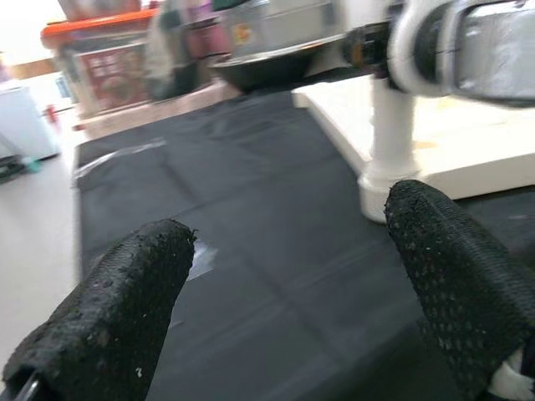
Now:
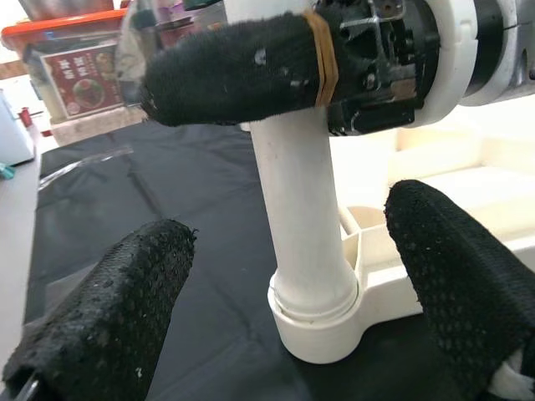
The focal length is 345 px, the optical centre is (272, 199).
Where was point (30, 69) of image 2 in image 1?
[63, 67]
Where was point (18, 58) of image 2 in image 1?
[52, 56]
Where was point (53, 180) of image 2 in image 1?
[91, 168]
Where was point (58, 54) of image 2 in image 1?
[91, 53]
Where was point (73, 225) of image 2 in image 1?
[112, 209]
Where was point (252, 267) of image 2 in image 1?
[283, 246]
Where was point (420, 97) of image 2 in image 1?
moved
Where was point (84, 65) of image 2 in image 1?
[114, 63]
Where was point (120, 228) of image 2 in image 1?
[157, 211]
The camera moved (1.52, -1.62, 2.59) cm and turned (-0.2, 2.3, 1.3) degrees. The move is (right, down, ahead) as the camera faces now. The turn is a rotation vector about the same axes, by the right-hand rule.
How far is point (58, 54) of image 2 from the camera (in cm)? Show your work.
Same point in image 1: (91, 53)
Lens distortion: small
With the camera's turn undone = (91, 53) rotated by (0.2, -2.3, -1.3) degrees = (69, 53)
Parallax in x = 69 - 58 = 11 px
Pixels from centre = 69 - 272 = -203 px
Depth = (focal length * move right - pixels from centre * move ahead) / parallax = (345 * 1.52 - (-203) * 2.59) / 11 = (524.4 - (-525.77)) / 11 = 1050.17 / 11 = 95.5 cm
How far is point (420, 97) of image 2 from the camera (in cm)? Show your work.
Same point in image 1: it moved, so can't triangulate
Depth by eye ~ 13.0 cm
